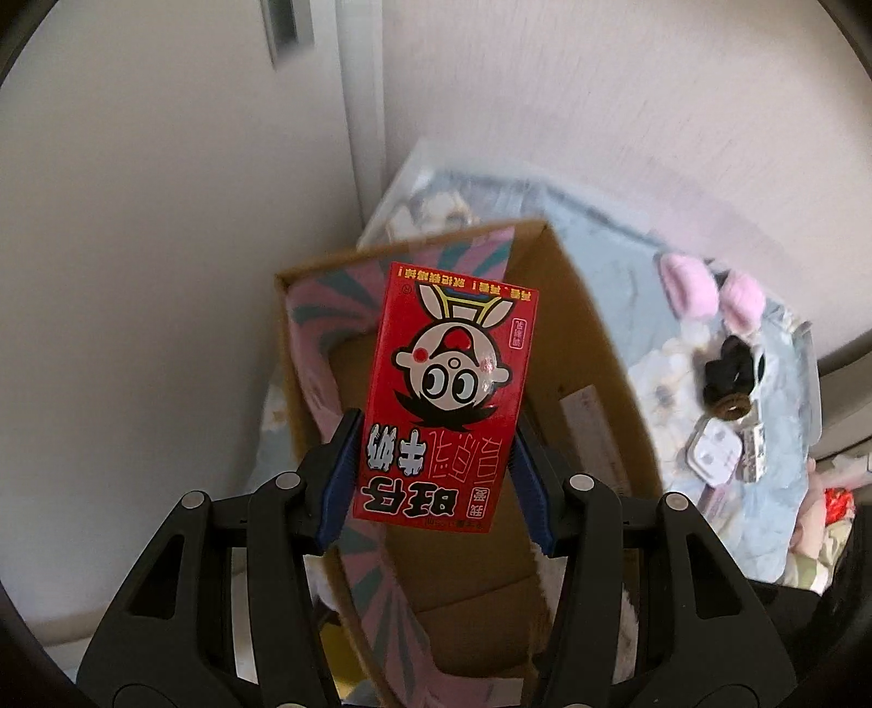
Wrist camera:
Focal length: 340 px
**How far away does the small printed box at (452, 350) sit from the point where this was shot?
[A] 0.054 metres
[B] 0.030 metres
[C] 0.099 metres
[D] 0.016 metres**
C

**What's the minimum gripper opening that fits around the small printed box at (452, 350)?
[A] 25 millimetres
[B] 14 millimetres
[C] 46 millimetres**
C

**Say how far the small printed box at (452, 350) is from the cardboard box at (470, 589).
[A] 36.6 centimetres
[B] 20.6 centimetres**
B

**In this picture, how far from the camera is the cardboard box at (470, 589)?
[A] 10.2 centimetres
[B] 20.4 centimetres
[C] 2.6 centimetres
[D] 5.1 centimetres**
B

